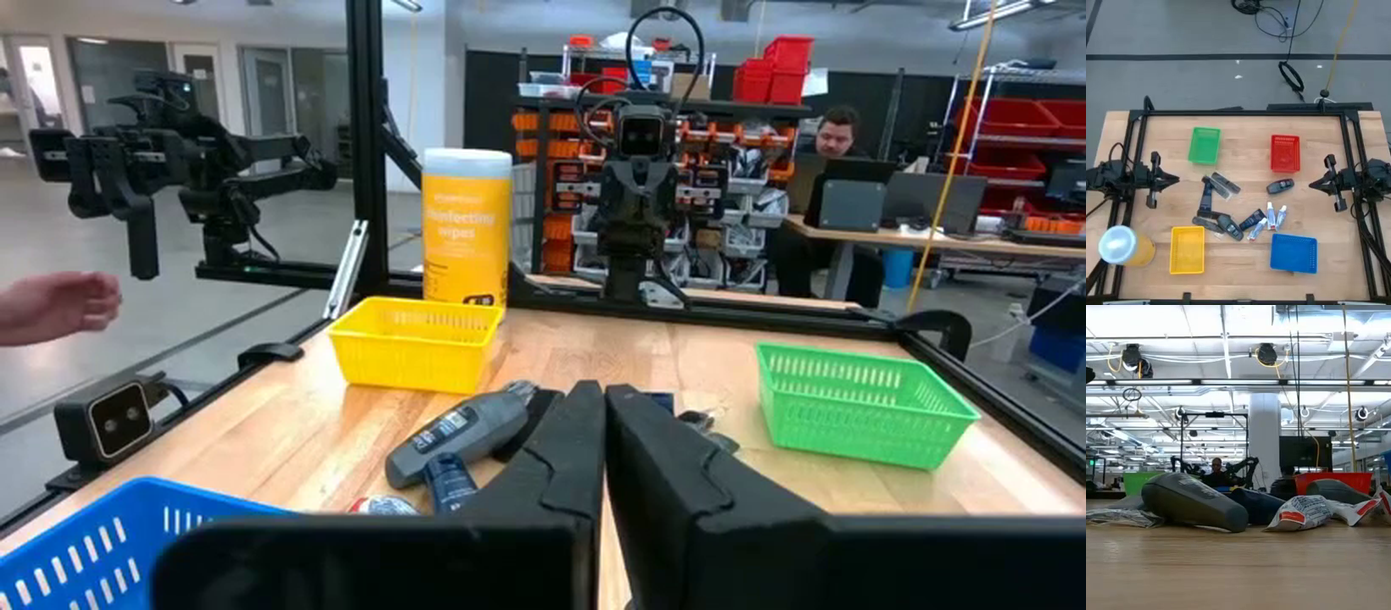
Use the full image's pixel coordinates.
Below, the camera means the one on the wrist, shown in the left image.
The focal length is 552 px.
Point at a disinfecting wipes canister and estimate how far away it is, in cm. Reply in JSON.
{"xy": [465, 229], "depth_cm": 63.9}
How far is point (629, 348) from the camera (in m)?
0.650
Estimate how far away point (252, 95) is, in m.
4.218
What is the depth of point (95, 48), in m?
3.955
